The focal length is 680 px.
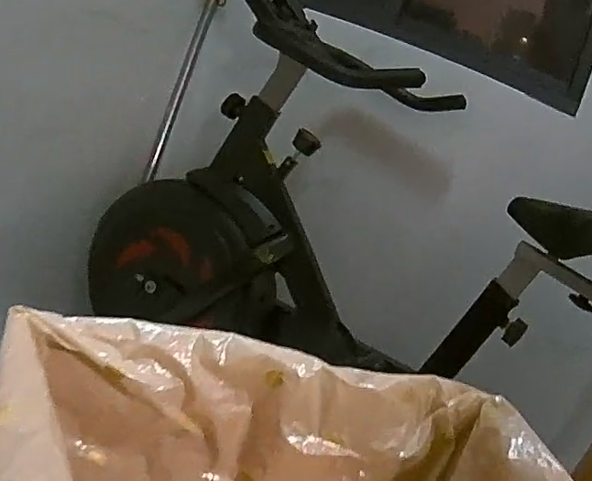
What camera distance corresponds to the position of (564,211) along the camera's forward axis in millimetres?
1085

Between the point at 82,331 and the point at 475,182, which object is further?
the point at 475,182

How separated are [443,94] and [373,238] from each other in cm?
35.9

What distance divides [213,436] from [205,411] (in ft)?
0.056

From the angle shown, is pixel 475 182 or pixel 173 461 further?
pixel 475 182

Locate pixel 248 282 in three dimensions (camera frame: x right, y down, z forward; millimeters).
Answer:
(-94, 83, 1355)

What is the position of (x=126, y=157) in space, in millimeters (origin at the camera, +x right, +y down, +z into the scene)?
(-398, -206, 1612)

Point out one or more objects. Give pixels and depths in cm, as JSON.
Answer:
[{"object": "exercise bike", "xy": [279, 236], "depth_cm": 133.7}, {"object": "plastic-lined cardboard box", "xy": [232, 409], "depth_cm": 34.6}]

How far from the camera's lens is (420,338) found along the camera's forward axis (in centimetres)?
149.3

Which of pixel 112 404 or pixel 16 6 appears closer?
pixel 112 404

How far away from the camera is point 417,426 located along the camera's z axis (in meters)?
0.387

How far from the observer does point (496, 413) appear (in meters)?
0.392

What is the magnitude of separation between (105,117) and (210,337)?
126.0 centimetres

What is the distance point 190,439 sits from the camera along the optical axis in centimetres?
34.3

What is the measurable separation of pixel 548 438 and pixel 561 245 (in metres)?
0.498

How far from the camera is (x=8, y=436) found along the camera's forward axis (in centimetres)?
21.1

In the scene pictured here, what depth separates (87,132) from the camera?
4.790ft

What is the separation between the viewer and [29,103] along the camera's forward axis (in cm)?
128.3
